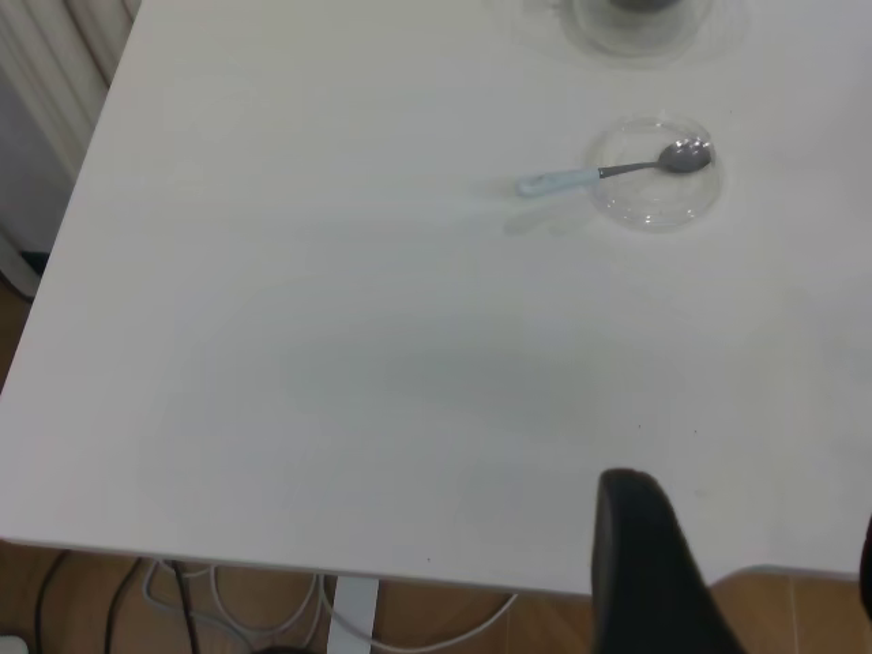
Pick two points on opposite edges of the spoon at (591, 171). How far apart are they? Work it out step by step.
Physical size ≈ 13.0 cm
Opposite edges: (515, 185), (710, 152)
Size in pixels = √((710 - 515)² + (185 - 152)²) = 198 px
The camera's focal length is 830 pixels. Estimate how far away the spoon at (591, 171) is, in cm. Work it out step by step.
Depth = focal length · physical size / size in pixels = 830 · 13.0 / 198 = 54.5 cm
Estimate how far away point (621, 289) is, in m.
0.521
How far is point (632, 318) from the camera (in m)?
0.512
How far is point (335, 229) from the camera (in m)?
0.547
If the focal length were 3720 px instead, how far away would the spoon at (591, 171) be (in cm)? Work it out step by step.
Depth = focal length · physical size / size in pixels = 3720 · 13.0 / 198 = 244.2 cm
